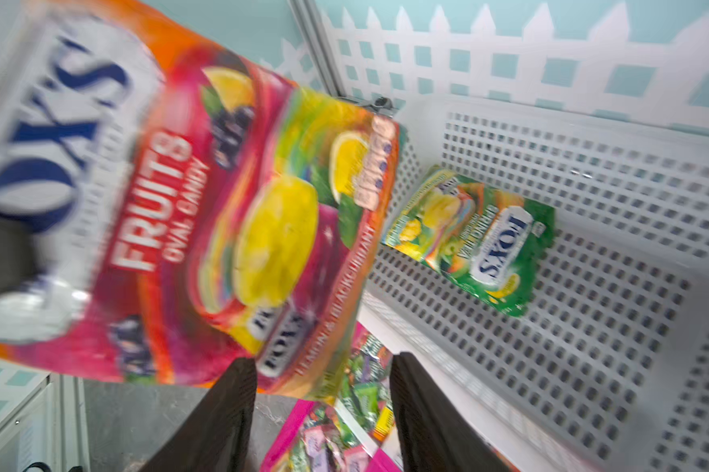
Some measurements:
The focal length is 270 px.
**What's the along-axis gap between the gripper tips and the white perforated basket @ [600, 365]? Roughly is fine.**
0.10m

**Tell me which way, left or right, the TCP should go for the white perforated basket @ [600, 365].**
Right

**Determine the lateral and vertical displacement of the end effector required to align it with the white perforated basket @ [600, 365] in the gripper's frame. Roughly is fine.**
0.25m right, 0.13m down

